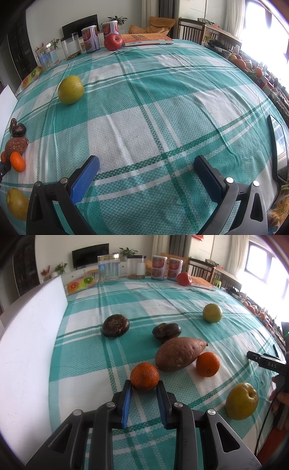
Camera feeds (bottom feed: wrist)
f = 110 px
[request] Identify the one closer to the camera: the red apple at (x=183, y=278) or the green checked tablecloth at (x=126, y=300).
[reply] Going with the green checked tablecloth.
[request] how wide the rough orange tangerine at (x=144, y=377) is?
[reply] About 2.9 cm, judging by the image.
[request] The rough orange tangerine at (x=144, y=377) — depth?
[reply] 10.4 cm from the camera.
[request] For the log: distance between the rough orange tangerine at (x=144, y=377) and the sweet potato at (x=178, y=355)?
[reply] About 4.5 cm, straight-line.
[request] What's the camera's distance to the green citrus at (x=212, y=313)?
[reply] Roughly 20.4 cm from the viewpoint.
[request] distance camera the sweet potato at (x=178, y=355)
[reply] The depth is 11.9 cm.
